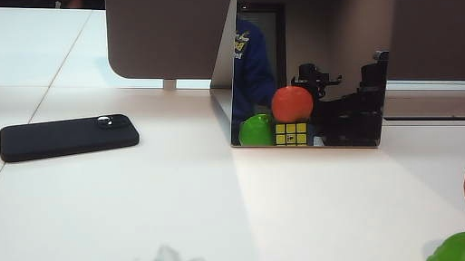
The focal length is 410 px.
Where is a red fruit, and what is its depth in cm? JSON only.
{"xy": [292, 103], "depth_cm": 52.0}
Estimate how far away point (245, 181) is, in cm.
45.3
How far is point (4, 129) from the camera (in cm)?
52.0
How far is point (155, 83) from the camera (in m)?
0.734
